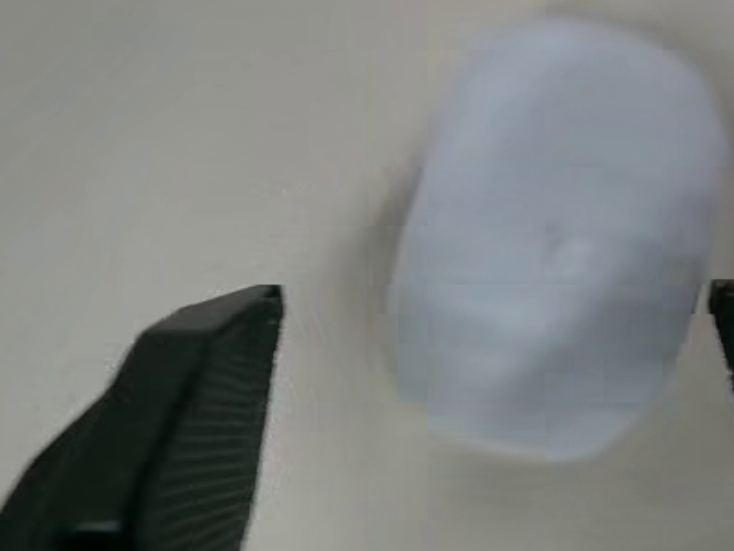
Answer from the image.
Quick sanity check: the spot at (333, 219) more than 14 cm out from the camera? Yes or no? No
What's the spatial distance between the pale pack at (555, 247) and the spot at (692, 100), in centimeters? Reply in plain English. As the crow flies, the pale pack at (555, 247) to the spot at (692, 100) is 2.8 cm.
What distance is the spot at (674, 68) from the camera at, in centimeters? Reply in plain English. Seen from the camera, the spot at (674, 68) lies at a depth of 9.1 cm.
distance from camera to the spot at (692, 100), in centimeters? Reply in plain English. The range from the camera to the spot at (692, 100) is 9.0 cm.
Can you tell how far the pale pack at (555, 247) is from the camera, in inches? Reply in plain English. The pale pack at (555, 247) appears at a camera distance of 3.4 in.
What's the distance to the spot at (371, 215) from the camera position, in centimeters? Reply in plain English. The spot at (371, 215) lies at roughly 10.7 cm from the camera.
